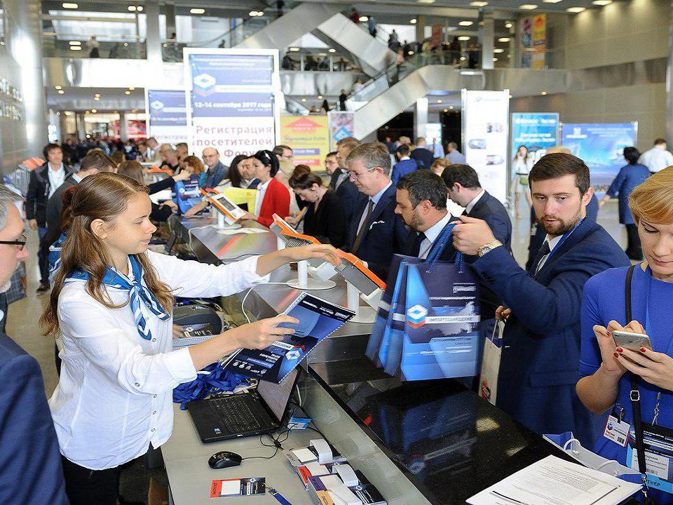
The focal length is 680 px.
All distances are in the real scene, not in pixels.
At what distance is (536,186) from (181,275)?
1.29 meters

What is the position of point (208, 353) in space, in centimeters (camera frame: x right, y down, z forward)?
(-32, 25, 172)

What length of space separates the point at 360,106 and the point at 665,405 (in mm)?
19719

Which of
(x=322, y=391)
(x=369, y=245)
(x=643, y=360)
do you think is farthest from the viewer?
(x=369, y=245)

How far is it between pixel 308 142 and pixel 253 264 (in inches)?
469

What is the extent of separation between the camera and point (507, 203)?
1568 cm

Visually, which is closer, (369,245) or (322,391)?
(322,391)

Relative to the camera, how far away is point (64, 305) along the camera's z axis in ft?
6.11

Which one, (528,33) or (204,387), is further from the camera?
(528,33)

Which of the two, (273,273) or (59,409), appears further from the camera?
(273,273)

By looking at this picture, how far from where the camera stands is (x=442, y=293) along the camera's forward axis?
1.97m

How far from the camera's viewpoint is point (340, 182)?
7.70 meters

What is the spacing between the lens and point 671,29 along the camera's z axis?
18.8m

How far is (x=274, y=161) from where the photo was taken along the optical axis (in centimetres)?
700

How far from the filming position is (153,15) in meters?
21.4

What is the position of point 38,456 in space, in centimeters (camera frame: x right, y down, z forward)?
(-51, 35, 118)

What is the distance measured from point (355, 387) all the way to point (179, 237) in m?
4.82

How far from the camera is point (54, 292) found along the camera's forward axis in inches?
79.6

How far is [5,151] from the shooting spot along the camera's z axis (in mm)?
10588

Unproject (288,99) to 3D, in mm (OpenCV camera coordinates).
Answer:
(-1552, -4937, 21947)

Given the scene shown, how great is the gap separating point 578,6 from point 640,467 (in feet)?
78.5

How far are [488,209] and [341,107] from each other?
16.5 m

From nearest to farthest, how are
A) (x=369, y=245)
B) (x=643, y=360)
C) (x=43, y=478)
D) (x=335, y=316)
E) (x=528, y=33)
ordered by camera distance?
1. (x=43, y=478)
2. (x=643, y=360)
3. (x=335, y=316)
4. (x=369, y=245)
5. (x=528, y=33)
